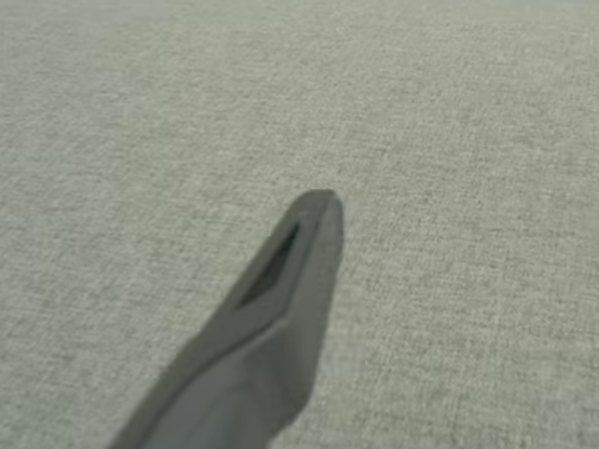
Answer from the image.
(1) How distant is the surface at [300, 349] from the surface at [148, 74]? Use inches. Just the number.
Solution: 9.2
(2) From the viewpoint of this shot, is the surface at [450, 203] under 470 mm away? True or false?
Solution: true
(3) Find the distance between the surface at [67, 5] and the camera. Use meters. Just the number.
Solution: 0.382
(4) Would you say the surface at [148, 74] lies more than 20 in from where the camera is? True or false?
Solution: false
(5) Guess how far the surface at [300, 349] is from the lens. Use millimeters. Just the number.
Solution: 90
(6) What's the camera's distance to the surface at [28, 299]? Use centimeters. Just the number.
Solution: 21.6
